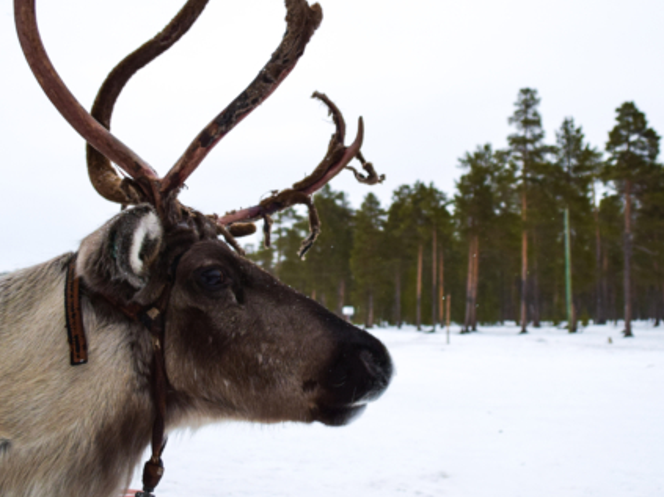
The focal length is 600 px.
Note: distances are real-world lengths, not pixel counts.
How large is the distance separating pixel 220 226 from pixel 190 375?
653mm

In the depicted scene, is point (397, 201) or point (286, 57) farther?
point (397, 201)

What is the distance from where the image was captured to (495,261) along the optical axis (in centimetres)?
5468

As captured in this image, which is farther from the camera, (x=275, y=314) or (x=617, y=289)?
(x=617, y=289)

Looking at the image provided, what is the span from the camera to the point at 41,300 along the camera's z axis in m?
2.32

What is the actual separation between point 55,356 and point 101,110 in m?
1.28

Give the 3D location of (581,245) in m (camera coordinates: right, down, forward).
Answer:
(21.46, -0.24, 49.66)

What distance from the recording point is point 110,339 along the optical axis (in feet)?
7.31

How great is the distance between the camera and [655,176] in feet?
111

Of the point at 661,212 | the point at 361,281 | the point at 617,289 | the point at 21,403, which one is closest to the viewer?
the point at 21,403

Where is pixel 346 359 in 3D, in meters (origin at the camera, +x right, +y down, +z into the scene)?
(0.06, 0.43, 2.36)

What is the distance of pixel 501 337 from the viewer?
31.2m

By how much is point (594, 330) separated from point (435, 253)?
12.6 m

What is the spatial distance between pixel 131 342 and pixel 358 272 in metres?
46.2

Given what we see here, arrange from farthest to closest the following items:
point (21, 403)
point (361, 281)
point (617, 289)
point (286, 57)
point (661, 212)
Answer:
point (617, 289) → point (361, 281) → point (661, 212) → point (286, 57) → point (21, 403)

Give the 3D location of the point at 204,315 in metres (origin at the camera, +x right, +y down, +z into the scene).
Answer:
(-0.48, 0.26, 2.37)

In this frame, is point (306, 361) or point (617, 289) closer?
point (306, 361)

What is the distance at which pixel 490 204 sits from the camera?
1503 inches

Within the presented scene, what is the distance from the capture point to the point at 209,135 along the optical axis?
254cm

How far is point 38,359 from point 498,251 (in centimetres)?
4201

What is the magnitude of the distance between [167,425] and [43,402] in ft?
1.64

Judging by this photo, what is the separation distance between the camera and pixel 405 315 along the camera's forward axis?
5796cm

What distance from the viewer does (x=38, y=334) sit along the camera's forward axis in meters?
2.22
